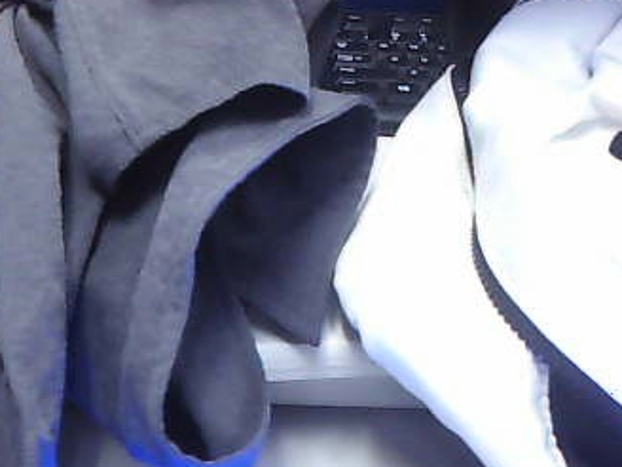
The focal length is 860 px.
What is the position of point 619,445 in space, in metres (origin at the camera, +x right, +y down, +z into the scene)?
(0.086, 0.060, 0.252)

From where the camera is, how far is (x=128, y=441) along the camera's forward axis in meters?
0.229

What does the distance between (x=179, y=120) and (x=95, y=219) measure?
40 mm

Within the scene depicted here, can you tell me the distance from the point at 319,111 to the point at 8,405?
5.20 inches

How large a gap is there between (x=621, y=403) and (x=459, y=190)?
0.105m

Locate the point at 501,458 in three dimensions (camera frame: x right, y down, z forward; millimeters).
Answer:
(54, 65, 253)

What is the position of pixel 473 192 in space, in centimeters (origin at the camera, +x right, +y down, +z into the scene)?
(6.0, -1.5, 32.7)

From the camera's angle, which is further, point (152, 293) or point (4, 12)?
point (4, 12)

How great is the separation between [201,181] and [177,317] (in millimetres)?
44

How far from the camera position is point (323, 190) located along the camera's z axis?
306 mm

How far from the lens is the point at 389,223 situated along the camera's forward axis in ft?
1.011

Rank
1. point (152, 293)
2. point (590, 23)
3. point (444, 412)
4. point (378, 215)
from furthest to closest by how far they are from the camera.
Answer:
point (590, 23) > point (378, 215) > point (444, 412) > point (152, 293)

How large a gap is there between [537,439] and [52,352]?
0.457 ft

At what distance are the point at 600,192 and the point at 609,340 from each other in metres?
0.044

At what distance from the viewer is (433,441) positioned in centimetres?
34.3

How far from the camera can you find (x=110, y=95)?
10.56 inches

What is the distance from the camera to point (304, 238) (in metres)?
0.300

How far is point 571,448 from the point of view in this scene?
25.9cm

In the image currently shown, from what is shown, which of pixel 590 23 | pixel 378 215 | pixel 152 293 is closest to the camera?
pixel 152 293

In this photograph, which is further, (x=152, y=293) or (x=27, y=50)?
(x=27, y=50)

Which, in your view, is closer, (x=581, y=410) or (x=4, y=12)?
(x=581, y=410)

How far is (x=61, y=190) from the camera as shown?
0.260 m

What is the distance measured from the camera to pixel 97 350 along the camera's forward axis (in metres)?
0.243
